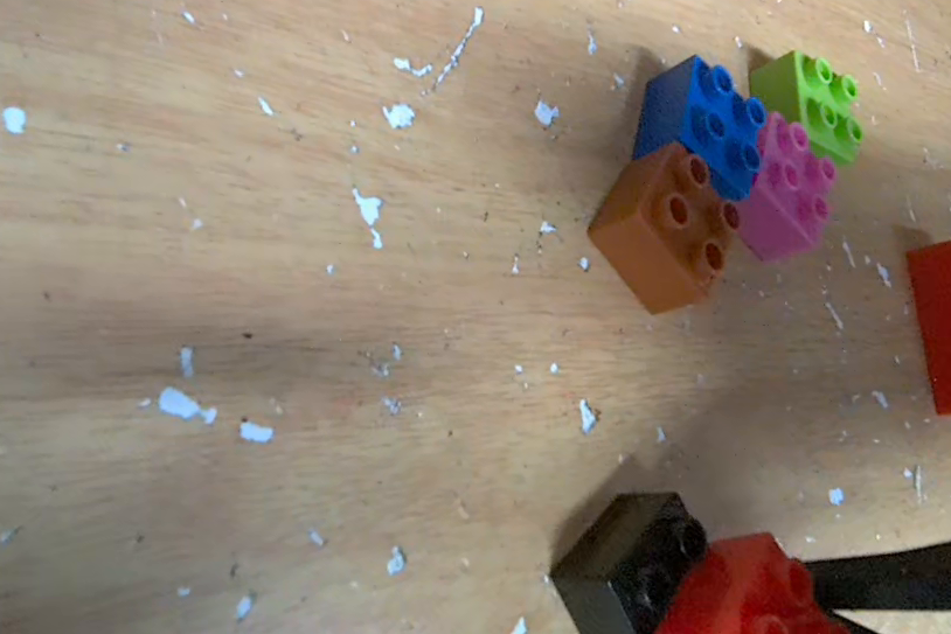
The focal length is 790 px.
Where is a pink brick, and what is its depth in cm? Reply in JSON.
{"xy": [783, 211], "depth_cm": 24.7}
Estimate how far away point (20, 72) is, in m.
0.146
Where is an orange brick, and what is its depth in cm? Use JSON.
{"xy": [666, 227], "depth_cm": 21.0}
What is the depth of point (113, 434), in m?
0.142
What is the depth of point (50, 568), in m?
0.131
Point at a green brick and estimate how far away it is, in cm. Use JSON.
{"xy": [799, 85], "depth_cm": 27.3}
